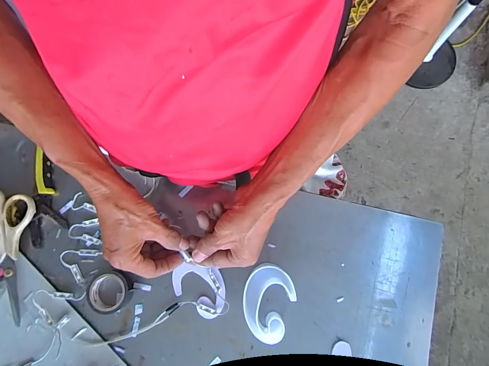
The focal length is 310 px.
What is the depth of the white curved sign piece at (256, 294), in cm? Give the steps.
Opposite edges: (269, 263), (269, 344)
Actual span: about 10.7 cm
Span in pixels = 344 - 263 = 81 px
Depth = focal length * actual span / span in pixels = 310 * 10.7 / 81 = 41.0 cm
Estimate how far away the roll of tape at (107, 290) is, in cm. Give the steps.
Opposite edges: (108, 272), (107, 314)
Actual span: about 5.8 cm
Span in pixels = sqrt((108 - 107)^2 + (314 - 272)^2) = 42 px
Depth = focal length * actual span / span in pixels = 310 * 5.8 / 42 = 42.8 cm
